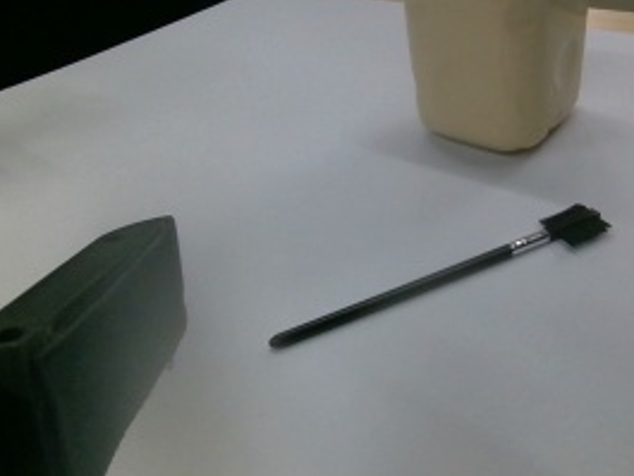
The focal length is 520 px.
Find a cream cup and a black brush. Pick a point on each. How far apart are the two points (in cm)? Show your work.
Cream cup: pixel (498, 27), depth ≈ 25.4 cm
Black brush: pixel (439, 276), depth ≈ 23.4 cm
Difference in the image plane ≈ 12.3 cm
Depth difference = 25.4 − 23.4 = 2.0 cm
Straight-line distance = √(difference in the image plane² + depth difference²) = √(12.3² + 2.0²) = 12.5 cm
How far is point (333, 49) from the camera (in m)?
0.48
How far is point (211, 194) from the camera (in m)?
0.32
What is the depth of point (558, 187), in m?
0.28
